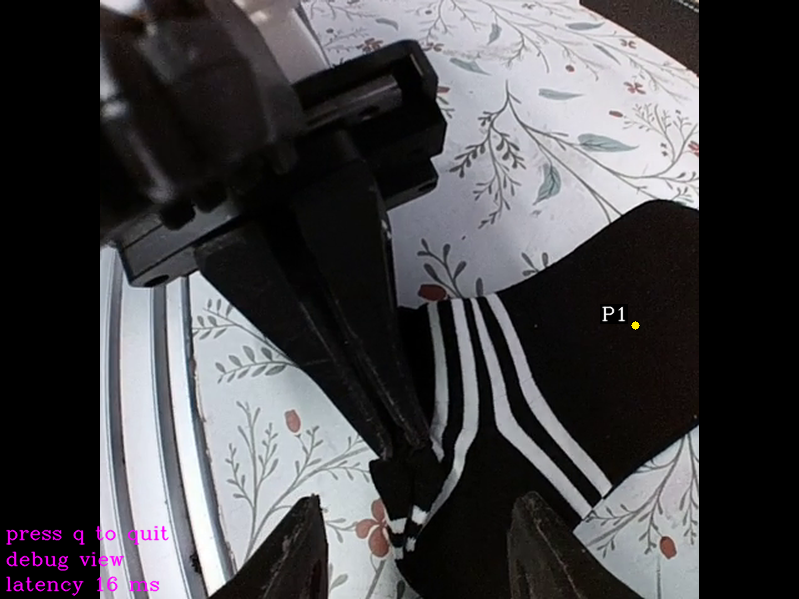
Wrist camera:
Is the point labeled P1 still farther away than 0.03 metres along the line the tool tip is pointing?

Yes.

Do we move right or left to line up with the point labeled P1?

Right.

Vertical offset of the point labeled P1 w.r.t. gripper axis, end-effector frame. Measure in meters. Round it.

Up by 0.02 metres.

